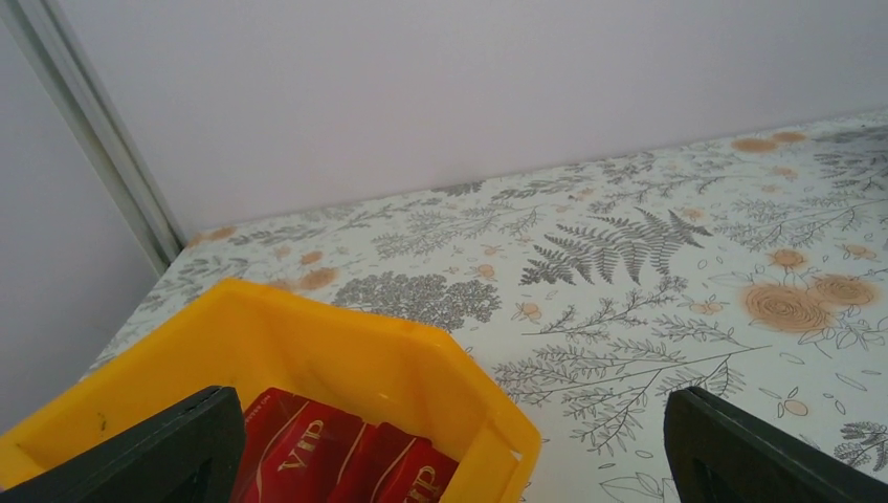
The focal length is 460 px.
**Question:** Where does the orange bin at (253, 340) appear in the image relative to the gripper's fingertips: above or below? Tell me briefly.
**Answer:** The orange bin at (253, 340) appears above the gripper's fingertips in the image.

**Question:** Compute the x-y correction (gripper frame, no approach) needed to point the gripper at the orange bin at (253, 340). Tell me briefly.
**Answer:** It's 11.0 centimetres to the left and 7.9 centimetres down.

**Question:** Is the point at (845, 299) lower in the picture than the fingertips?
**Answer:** No.

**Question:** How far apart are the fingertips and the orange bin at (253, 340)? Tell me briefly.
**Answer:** It's 18.9 centimetres.

